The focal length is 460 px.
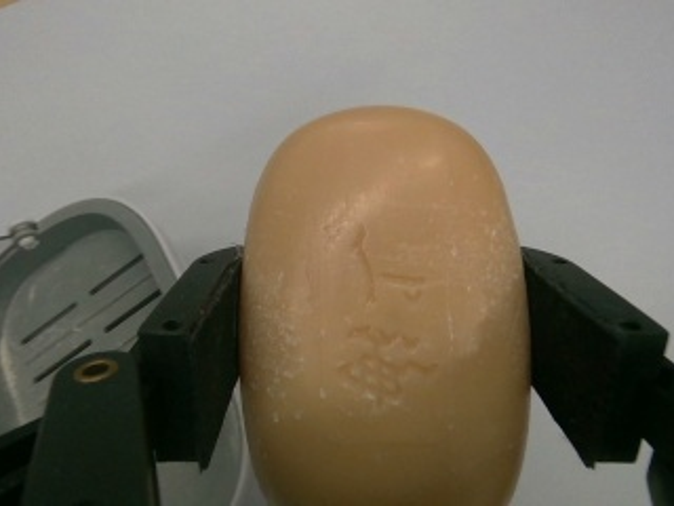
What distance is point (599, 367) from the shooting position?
7.0cm

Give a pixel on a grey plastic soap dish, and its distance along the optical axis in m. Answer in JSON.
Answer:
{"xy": [51, 317], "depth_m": 0.167}

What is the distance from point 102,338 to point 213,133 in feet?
0.407

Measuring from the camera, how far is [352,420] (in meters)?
0.071

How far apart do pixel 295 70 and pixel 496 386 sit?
0.228 meters

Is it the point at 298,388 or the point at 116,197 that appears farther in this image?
the point at 116,197

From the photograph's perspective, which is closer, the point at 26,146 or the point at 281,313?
the point at 281,313

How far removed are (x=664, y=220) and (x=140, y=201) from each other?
0.825ft

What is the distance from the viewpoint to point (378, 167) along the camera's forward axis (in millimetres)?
82

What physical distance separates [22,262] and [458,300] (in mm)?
165

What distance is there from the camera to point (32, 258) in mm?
168

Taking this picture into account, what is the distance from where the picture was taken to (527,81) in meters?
0.254

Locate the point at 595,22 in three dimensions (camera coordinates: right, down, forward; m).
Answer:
(0.153, -0.137, 0.273)

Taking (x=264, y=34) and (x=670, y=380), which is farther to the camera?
(x=264, y=34)

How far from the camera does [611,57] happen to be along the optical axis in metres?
0.260

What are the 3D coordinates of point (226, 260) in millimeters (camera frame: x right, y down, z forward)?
(-22, 1, 89)

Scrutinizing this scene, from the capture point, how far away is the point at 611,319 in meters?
0.069

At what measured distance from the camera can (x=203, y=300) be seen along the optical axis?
0.243 ft
